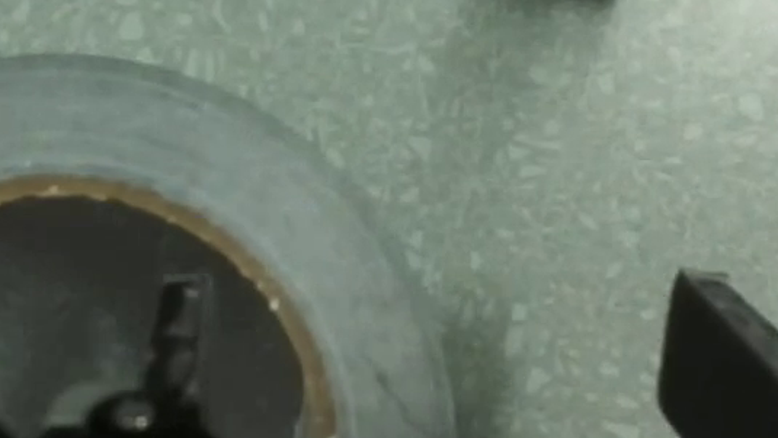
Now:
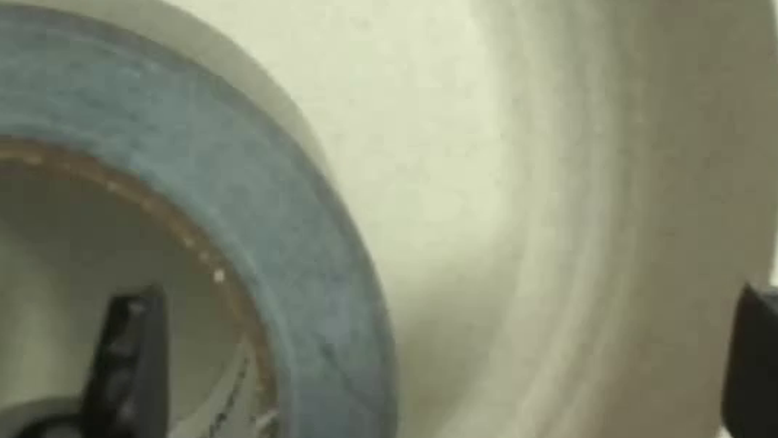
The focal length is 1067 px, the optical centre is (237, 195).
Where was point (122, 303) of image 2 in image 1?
on the gripper
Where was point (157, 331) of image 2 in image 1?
on the gripper
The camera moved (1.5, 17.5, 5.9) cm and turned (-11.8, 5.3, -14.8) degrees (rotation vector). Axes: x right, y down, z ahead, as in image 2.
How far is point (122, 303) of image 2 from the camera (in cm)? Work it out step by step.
Match in image 1: it moves with the camera, so can't triangulate
Depth ≈ 15.0 cm
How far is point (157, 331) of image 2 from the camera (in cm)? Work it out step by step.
Match in image 1: it moves with the camera, so can't triangulate
Depth ≈ 14.6 cm
